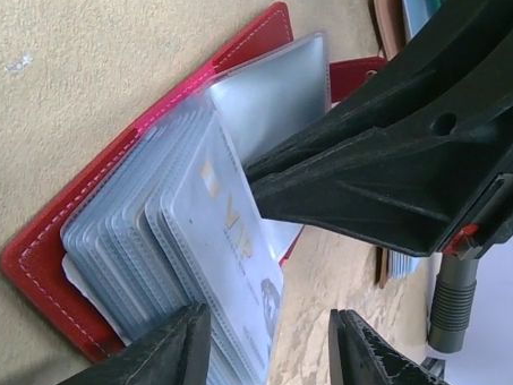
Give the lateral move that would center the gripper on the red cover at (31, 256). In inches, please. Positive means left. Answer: 2.3
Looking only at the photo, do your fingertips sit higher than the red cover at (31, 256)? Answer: no
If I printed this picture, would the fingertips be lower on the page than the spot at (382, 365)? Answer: no
